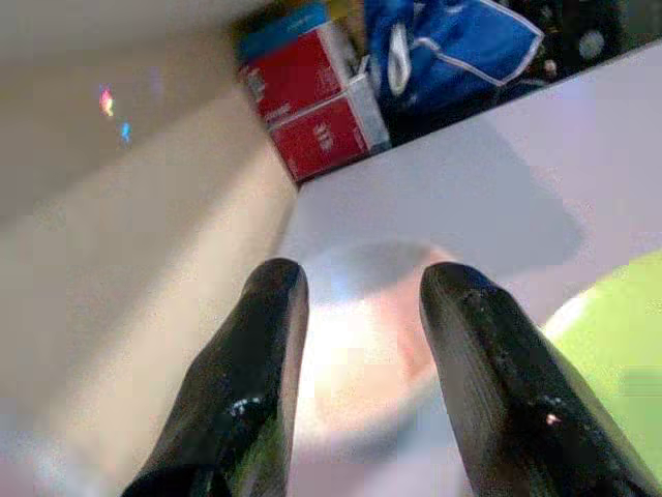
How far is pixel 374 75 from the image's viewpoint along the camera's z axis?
672 millimetres

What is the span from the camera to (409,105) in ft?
2.278

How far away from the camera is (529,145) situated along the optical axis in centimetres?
44.7

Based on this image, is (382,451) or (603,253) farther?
(603,253)

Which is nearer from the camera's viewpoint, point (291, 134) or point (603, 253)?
point (603, 253)

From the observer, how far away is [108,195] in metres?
0.333

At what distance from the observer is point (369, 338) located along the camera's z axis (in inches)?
11.38

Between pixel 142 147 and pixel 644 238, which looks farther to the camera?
pixel 142 147

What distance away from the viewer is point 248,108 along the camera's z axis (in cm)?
66.0

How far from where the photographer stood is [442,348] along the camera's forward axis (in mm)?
87

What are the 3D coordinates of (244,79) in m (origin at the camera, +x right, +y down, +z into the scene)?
(-0.139, -0.266, 0.669)

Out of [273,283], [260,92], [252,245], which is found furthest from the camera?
[260,92]

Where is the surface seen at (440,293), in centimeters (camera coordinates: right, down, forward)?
(2.3, 1.0, 8.7)

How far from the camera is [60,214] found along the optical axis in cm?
28.7

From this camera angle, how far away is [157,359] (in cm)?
32.4

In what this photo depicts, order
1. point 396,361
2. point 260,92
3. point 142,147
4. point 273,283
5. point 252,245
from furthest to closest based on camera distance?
1. point 260,92
2. point 252,245
3. point 142,147
4. point 396,361
5. point 273,283

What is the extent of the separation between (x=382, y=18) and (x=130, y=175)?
50.3cm

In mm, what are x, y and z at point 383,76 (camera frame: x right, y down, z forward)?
(84, -271, 670)

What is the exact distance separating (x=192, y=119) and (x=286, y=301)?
473 millimetres

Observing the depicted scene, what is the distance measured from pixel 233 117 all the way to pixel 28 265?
1.308ft

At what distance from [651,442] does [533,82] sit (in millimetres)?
643

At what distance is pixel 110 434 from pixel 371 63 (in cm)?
62.0

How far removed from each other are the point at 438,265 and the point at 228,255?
1.299 ft
